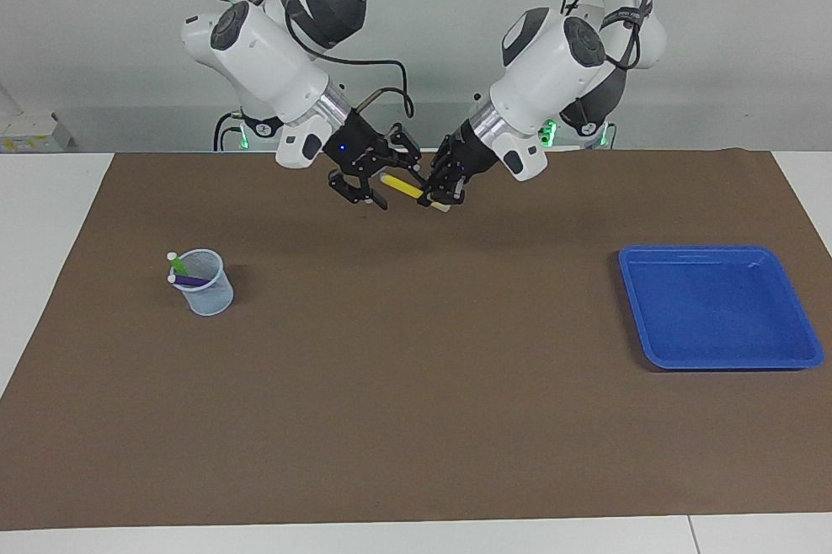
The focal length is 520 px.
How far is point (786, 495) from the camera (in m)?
0.813
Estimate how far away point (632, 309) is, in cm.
98.1
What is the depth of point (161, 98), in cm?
183.6
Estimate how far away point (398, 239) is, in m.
1.092
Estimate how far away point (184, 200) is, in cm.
113.8
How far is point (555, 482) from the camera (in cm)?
82.0
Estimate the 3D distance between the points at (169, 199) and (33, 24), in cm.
98.0
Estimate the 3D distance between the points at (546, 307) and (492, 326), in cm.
11.7
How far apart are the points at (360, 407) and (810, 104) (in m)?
2.116
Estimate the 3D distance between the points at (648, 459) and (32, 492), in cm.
97.0
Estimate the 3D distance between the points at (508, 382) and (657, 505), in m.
0.290
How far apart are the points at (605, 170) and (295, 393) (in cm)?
83.9
